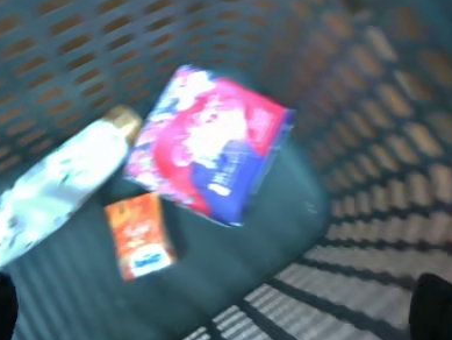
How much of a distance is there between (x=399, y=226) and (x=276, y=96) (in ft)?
0.571

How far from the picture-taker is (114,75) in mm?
324

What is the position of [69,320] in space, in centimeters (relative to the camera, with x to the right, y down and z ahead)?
(-15.2, 14.6, 35.9)

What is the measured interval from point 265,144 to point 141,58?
0.140m

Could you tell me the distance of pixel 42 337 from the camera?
0.353m

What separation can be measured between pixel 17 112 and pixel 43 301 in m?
0.190

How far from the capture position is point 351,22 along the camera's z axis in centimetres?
26.2

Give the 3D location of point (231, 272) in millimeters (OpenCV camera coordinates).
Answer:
(5, 104, 390)

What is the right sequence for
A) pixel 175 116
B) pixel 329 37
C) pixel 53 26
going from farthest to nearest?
pixel 175 116, pixel 329 37, pixel 53 26

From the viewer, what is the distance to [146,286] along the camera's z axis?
1.232ft

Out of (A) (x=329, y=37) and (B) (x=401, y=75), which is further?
(A) (x=329, y=37)

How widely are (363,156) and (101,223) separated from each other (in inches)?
10.27

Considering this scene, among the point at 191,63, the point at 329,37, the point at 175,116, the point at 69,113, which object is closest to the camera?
the point at 329,37

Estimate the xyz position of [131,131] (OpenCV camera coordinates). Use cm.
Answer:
(-9.5, -3.9, 36.8)

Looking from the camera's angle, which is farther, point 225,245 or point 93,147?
point 225,245

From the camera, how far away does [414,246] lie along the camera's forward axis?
0.859 feet

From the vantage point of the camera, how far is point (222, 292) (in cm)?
38.3

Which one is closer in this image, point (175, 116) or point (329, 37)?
point (329, 37)

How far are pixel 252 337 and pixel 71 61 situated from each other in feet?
0.801

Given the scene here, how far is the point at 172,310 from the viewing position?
373 mm

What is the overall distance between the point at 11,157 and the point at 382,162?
1.053 feet

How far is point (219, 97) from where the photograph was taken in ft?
1.196

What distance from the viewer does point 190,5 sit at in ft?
1.008
